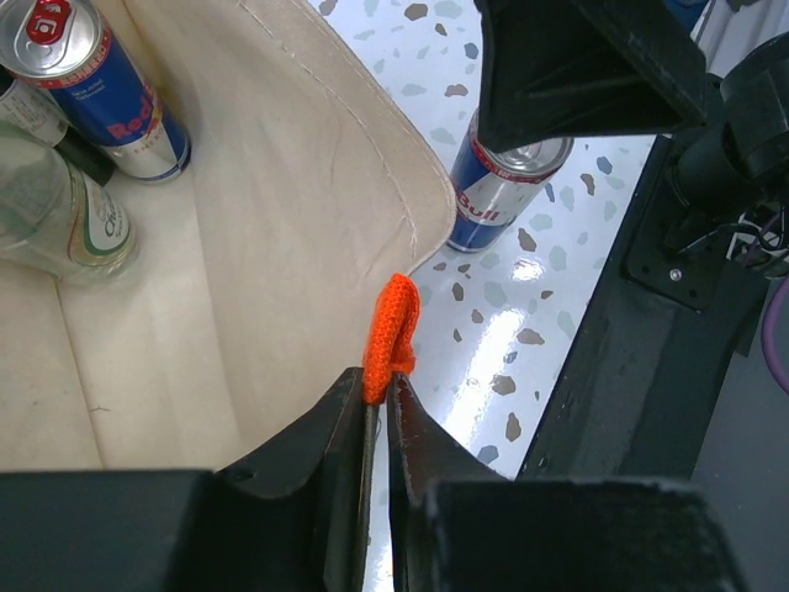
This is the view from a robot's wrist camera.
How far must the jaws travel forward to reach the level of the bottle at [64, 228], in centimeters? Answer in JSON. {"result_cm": 12.1}
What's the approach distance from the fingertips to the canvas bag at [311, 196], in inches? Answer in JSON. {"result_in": 4.3}
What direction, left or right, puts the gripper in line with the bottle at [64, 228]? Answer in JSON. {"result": "left"}
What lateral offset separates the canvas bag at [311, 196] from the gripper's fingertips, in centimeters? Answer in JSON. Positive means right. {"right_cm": -3.5}
